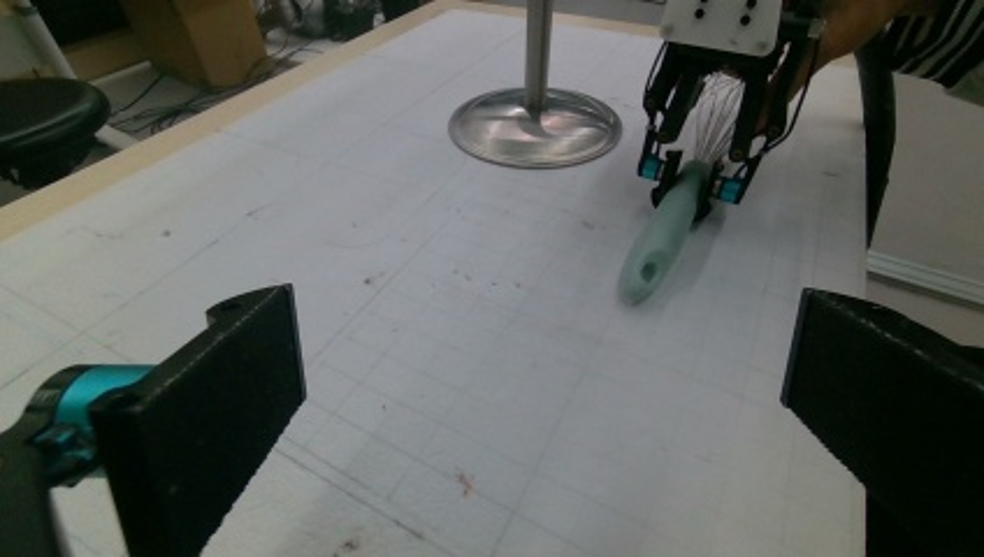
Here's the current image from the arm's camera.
<question>Determine the physical width of the pale green handle.</question>
<answer>23 millimeters.</answer>
